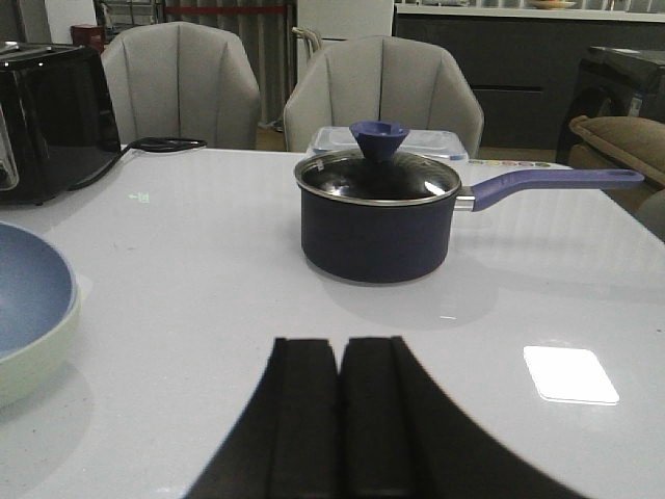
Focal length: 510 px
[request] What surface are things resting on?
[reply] A white, glossy tabletop
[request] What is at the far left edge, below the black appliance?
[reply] It is a bowl with a blue inside and a pale outside.
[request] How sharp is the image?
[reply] Fairly clear, slightly grainy
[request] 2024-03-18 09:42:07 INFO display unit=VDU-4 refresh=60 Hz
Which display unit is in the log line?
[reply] The display unit is VDU-4.
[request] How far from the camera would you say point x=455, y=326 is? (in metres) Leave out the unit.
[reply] 0.44
